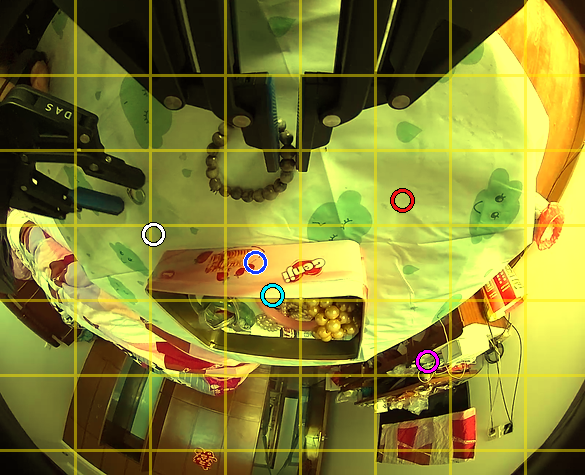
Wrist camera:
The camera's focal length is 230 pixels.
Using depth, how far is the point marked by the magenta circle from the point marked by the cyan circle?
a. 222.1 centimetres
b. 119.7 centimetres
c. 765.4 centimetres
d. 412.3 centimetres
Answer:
b
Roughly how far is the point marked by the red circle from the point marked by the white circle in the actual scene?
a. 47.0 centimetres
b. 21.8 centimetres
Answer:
b
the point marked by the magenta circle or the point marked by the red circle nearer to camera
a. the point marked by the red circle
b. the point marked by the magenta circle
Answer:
a
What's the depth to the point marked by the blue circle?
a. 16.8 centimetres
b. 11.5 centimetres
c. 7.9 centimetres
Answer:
a
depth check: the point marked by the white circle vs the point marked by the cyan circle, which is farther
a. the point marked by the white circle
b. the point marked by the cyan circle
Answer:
a
